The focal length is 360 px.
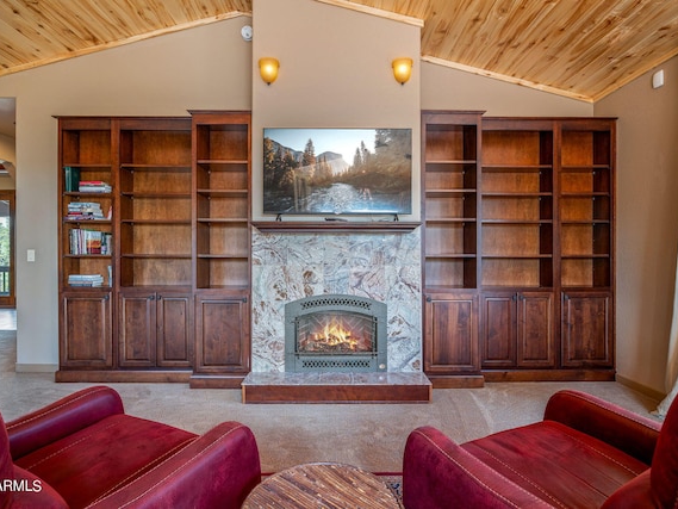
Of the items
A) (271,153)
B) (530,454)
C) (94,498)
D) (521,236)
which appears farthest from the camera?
(521,236)

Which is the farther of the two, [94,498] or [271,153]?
[271,153]

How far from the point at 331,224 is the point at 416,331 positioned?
1330 millimetres

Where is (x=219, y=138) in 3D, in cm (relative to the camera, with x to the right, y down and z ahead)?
(-131, -127, 393)

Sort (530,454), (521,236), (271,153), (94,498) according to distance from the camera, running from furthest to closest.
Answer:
(521,236) → (271,153) → (530,454) → (94,498)

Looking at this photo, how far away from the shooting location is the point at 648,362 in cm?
329

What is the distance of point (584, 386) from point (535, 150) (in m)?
2.52

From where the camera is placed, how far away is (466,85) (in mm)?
4016

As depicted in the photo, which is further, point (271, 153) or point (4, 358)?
point (4, 358)

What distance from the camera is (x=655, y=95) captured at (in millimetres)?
3237

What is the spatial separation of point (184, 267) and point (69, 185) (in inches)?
55.1

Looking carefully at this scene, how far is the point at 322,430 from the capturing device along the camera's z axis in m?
2.61

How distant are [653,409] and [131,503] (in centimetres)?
379

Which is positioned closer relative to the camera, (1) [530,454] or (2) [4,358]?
(1) [530,454]

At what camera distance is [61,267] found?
362 cm

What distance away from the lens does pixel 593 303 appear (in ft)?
12.0

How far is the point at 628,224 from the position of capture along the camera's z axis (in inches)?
140

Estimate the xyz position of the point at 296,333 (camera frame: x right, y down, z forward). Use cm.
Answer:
(-42, 76, 347)

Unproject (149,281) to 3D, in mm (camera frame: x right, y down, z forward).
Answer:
(-2114, 305, 3977)

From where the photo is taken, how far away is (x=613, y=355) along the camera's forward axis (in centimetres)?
365

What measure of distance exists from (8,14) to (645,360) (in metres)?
6.55

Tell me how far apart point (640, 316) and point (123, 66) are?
5853 millimetres

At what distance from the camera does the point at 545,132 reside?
3.87 meters
